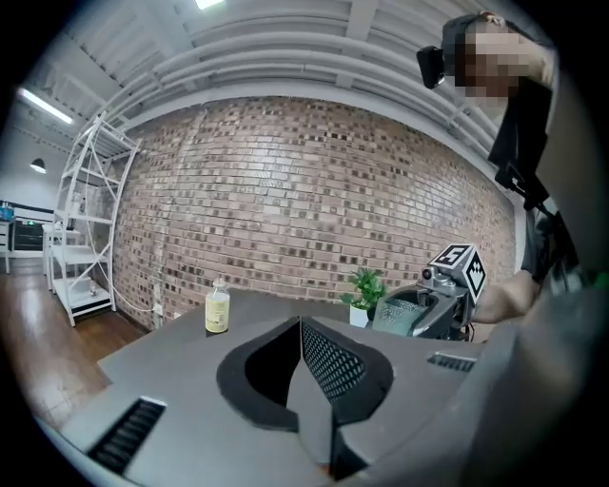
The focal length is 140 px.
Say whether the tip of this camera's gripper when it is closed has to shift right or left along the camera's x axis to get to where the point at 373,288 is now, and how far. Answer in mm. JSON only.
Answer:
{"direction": "right", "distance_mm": 298}

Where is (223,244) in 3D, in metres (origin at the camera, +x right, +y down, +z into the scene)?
(-0.518, 0.011, 0.874)

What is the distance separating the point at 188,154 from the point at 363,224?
57.64 inches

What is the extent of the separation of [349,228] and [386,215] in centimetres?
29.8

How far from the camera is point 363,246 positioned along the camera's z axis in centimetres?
89.3

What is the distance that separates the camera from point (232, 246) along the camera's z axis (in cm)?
87.5

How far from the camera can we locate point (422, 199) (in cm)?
91.6

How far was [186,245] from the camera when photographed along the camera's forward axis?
0.867m

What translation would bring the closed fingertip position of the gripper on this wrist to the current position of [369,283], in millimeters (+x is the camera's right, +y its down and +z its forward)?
(287, 125, 473)

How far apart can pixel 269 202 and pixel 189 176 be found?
0.705 metres

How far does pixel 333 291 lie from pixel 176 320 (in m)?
0.820

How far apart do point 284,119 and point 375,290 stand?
130.8cm

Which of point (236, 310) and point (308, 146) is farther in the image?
point (308, 146)

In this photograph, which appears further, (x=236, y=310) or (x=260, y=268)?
(x=260, y=268)

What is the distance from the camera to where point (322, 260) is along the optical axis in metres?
0.885

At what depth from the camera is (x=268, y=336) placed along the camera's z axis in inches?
2.89

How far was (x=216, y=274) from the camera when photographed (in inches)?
34.10

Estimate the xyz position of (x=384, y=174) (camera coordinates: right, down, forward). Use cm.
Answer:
(60.8, -50.7, 91.5)

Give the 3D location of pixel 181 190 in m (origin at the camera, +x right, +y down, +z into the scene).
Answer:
(-0.930, -0.406, 0.879)

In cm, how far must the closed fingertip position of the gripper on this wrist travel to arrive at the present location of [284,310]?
64.2

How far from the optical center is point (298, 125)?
3.002 ft

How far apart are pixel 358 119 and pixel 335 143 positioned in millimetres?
370

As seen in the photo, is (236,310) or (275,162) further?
(275,162)

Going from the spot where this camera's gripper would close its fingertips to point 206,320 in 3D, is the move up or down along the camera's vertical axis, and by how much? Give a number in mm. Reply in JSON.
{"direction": "down", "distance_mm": 139}

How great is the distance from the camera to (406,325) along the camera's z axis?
0.138m
